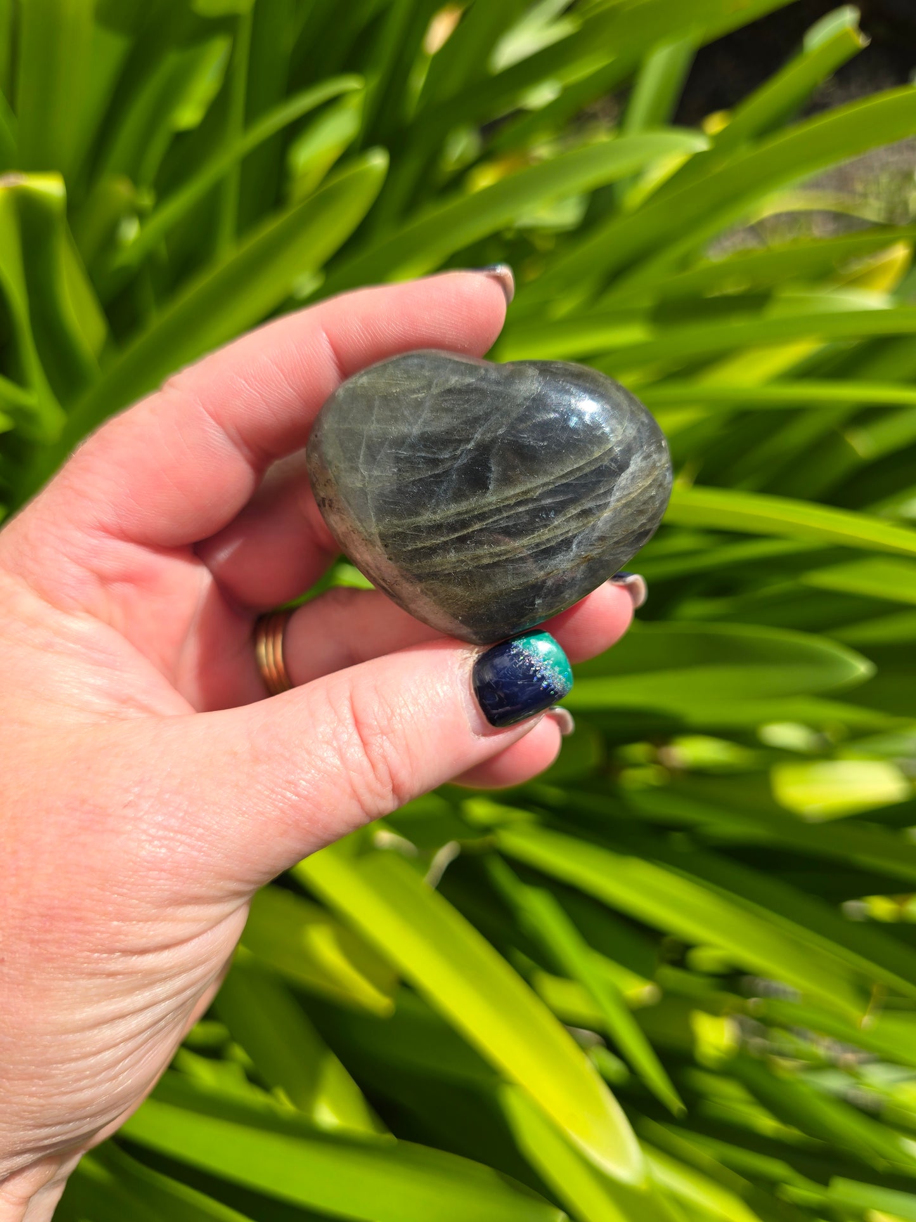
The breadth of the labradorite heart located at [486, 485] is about 5.0 centimetres.
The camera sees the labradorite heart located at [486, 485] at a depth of 16.5 centimetres.
